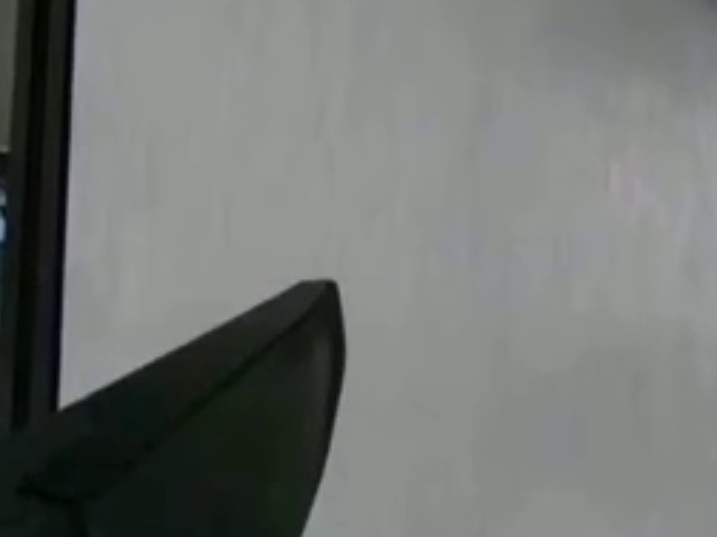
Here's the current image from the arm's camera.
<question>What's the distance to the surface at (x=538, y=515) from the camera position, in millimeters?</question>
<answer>Around 305 mm.</answer>
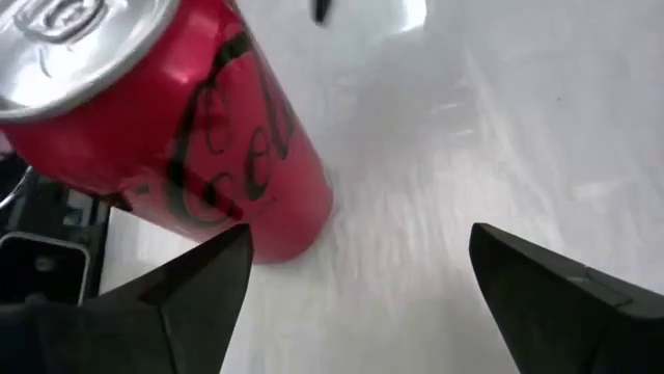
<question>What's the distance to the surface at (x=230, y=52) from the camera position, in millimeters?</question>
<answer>Around 85 mm.</answer>
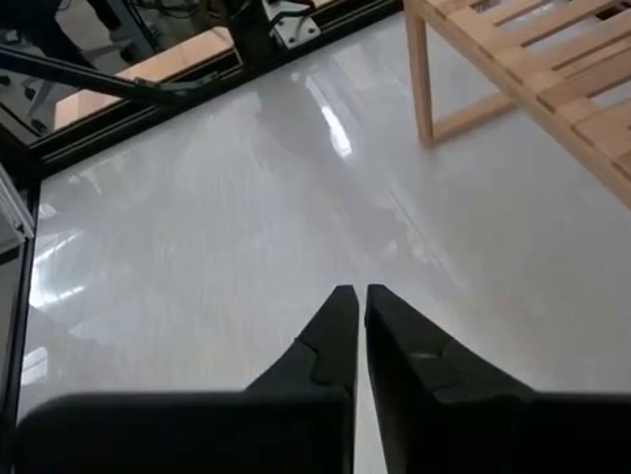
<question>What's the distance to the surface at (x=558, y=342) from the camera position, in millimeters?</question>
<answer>Around 307 mm.</answer>
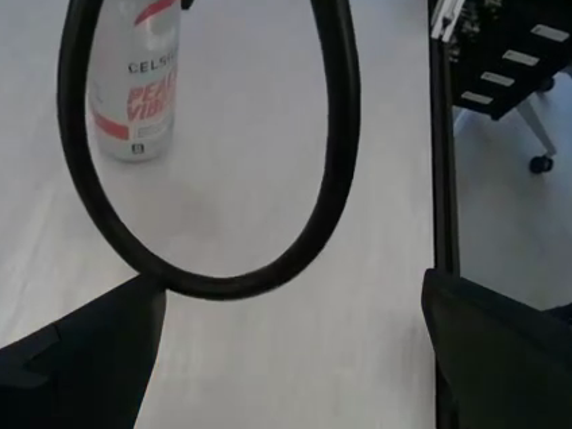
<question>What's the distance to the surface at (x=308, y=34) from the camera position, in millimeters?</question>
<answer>Around 419 mm.</answer>
